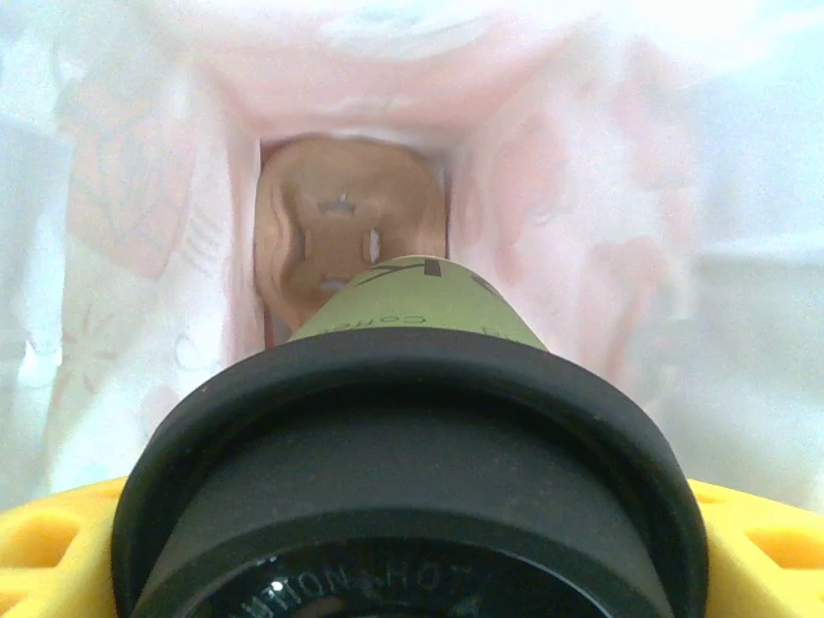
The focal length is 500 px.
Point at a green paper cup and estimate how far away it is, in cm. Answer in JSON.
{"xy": [412, 316], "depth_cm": 8.7}
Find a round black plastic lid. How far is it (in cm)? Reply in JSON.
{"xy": [412, 489], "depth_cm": 5.1}
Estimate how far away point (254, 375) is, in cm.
6.2
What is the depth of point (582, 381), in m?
0.061
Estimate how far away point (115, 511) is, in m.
0.070
